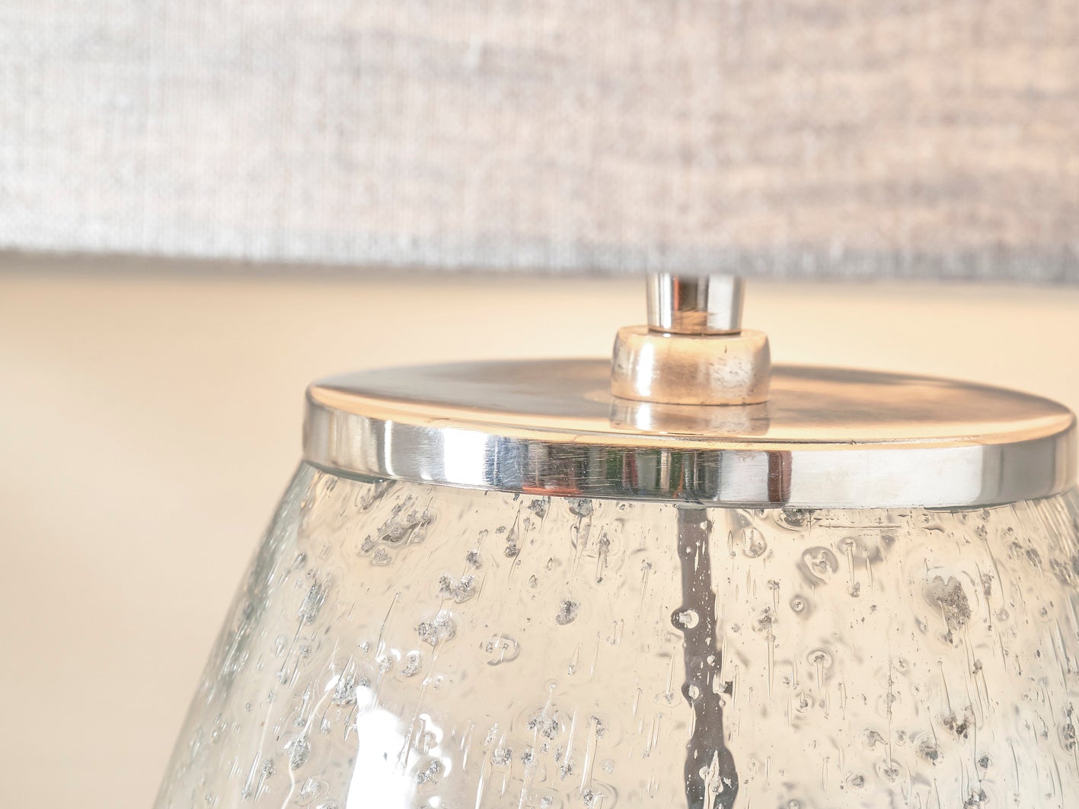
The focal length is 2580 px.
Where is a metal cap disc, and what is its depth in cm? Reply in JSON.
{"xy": [696, 441], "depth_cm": 32.5}
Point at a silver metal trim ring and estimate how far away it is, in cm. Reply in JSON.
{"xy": [690, 461], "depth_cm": 32.4}
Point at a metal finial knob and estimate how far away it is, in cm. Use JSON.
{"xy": [691, 347], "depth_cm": 35.1}
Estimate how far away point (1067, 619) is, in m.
0.353
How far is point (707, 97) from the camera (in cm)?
21.7
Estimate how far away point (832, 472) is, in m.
0.328
